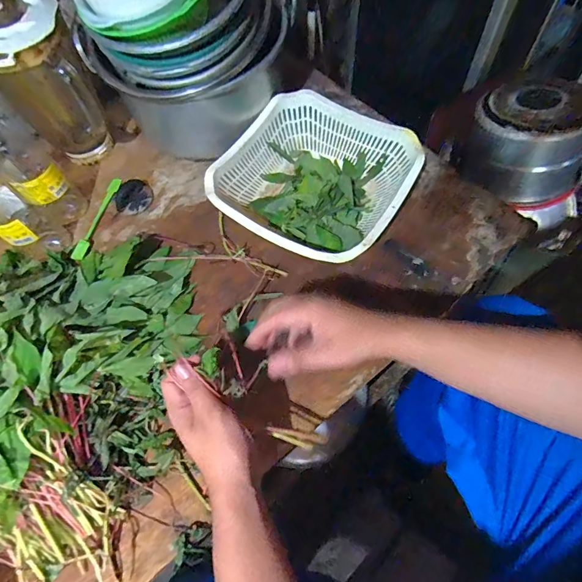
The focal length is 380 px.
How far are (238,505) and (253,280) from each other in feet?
1.091

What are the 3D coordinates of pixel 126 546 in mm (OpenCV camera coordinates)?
(-200, 312, 466)

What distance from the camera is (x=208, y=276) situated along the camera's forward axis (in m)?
0.615

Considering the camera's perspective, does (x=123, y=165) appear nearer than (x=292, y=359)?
No

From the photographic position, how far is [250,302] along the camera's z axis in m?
0.591

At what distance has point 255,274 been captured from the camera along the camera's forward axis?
612 millimetres

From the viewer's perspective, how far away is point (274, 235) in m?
0.553

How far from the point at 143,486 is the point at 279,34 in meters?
0.707

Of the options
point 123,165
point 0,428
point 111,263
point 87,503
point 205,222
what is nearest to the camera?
point 0,428

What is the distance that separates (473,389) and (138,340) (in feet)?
1.373

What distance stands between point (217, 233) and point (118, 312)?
0.210 m

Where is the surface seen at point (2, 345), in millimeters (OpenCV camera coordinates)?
(-314, 59, 415)

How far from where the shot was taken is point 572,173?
879mm

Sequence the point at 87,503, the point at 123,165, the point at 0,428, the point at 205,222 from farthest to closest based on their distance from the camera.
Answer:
1. the point at 123,165
2. the point at 205,222
3. the point at 87,503
4. the point at 0,428

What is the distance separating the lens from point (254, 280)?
607 millimetres

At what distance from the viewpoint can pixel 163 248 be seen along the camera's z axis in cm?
65.3

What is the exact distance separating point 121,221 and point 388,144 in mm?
477

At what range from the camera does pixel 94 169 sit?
2.382 feet

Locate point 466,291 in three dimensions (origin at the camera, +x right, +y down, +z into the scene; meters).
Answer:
(0.271, 0.001, 0.590)

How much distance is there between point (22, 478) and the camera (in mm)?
398

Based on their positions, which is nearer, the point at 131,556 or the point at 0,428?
the point at 0,428

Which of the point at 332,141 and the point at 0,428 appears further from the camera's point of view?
the point at 332,141

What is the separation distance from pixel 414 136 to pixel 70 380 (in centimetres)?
60.0
